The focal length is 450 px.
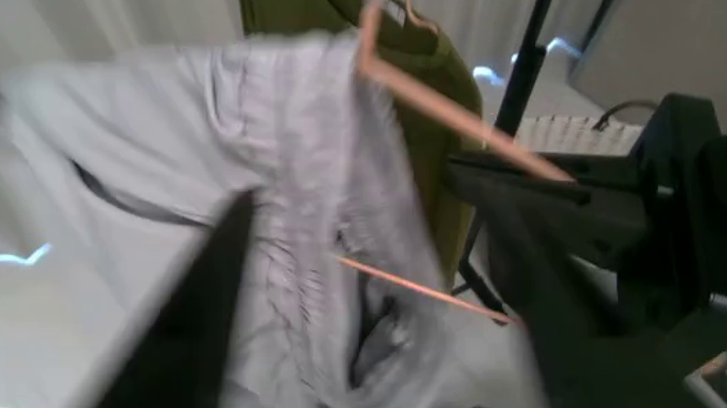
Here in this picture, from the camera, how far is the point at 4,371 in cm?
114.5

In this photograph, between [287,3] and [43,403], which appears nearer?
[287,3]

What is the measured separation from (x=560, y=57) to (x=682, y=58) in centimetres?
51.2

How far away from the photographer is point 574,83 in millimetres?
1856

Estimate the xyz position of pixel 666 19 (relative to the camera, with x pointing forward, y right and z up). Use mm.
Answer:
(1507, 978, 596)

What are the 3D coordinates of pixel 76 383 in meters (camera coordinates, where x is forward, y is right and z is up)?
(1.132, -0.768, -0.483)

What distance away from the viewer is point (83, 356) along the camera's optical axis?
1179mm

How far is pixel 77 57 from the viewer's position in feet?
3.223

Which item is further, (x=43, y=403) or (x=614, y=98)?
(x=614, y=98)

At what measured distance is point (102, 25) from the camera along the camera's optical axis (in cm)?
97.7

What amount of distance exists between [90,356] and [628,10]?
2051 mm

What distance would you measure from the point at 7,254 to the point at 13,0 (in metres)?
0.826

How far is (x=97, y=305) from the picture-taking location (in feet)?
4.152

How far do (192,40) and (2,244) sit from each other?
2.836 feet

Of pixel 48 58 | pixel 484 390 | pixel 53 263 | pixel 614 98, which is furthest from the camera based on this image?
pixel 614 98

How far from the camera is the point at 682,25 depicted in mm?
1475

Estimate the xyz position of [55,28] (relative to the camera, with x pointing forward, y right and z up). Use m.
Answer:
(0.933, -0.674, 0.386)

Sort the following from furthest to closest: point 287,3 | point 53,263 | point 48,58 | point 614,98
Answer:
1. point 614,98
2. point 53,263
3. point 48,58
4. point 287,3

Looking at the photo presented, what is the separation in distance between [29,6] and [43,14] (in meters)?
0.027

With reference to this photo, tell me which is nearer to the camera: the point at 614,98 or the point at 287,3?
the point at 287,3

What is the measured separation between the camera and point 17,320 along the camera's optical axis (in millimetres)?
1229

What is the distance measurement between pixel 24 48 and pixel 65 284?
71.4 centimetres

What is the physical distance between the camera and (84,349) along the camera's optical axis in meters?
1.189
